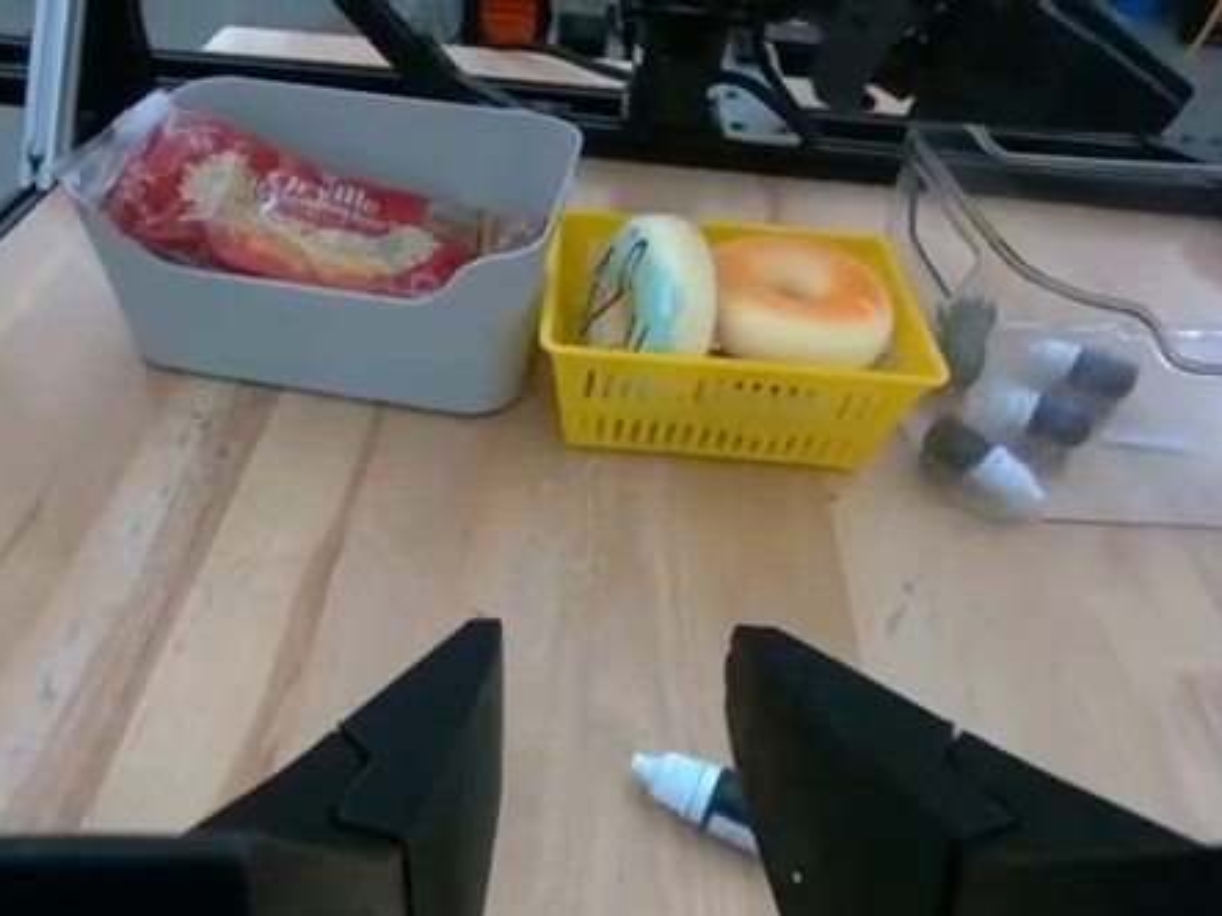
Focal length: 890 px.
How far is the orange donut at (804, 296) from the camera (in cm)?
36.3
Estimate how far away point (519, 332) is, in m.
0.360
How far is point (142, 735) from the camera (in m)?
0.271
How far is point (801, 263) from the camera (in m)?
0.367
